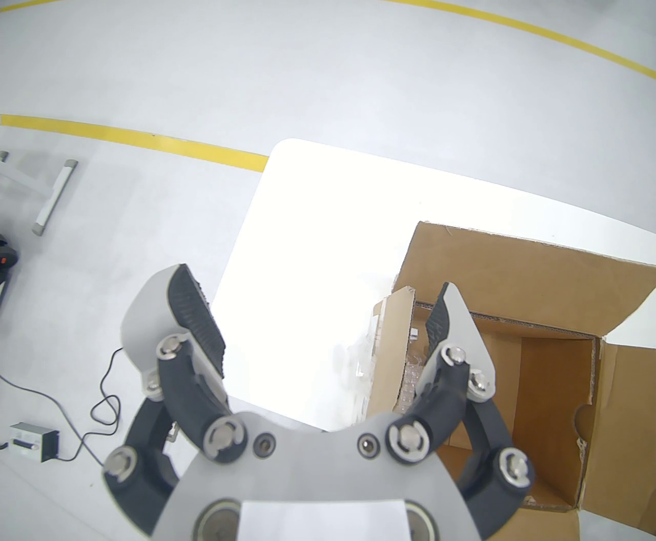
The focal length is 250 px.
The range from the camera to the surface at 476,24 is seven hundred twenty-five millimetres.
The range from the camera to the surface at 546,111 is six hundred thirty-five millimetres.
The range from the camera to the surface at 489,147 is six hundred sixteen millimetres.
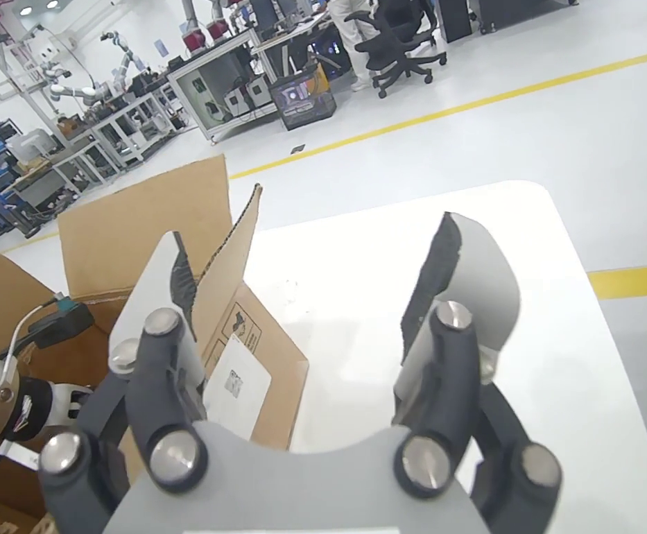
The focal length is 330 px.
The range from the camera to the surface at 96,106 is four thousand three hundred thirteen millimetres.
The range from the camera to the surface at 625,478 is two hundred thirty-four millimetres.
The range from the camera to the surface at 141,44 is four thousand nine hundred ninety-four millimetres.
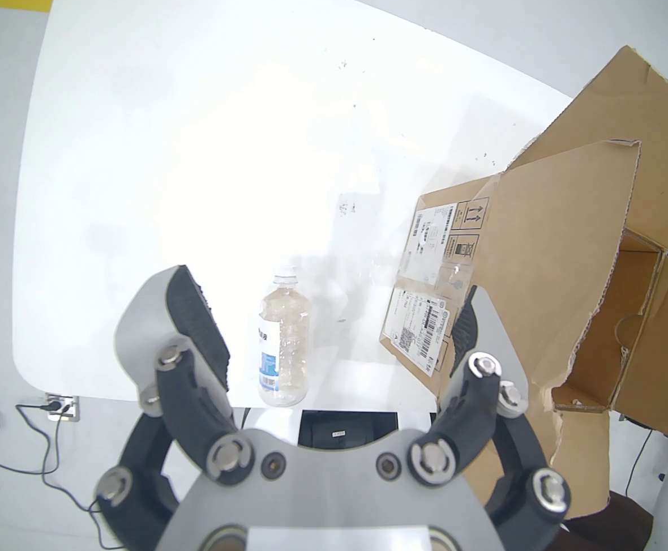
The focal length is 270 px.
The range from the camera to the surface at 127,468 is sixty-seven millimetres.
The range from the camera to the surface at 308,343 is four hundred three millimetres.
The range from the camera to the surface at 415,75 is three hundred eighty-six millimetres.
